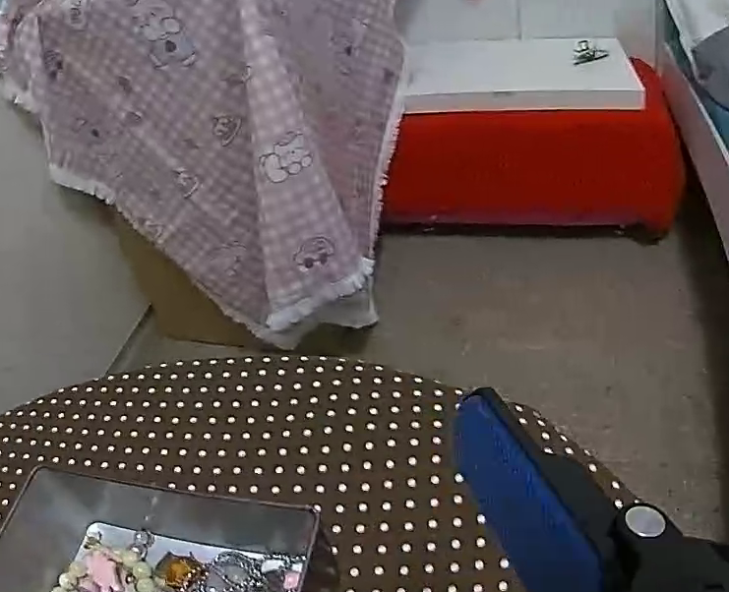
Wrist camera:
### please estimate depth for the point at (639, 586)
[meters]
Roughly 0.065 m

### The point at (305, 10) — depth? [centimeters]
Roughly 93.6 cm

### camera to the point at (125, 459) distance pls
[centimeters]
Roughly 33.6 cm

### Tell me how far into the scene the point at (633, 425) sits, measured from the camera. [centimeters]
Roughly 106.7 cm

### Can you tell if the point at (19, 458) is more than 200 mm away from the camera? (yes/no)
Yes

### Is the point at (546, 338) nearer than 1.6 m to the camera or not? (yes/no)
Yes

